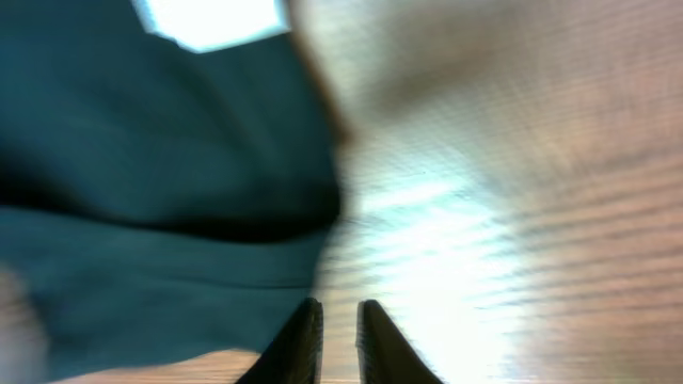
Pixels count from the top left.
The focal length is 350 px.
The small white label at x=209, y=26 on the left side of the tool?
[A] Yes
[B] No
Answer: A
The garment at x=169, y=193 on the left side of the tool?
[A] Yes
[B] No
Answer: A
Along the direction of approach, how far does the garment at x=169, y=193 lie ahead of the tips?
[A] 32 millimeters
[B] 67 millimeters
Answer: B
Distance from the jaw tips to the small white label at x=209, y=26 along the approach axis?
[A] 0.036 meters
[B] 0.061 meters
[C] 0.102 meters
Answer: B
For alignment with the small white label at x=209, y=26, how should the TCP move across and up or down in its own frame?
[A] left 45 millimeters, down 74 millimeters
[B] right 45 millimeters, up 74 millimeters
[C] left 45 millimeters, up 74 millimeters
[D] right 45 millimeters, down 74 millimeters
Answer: C
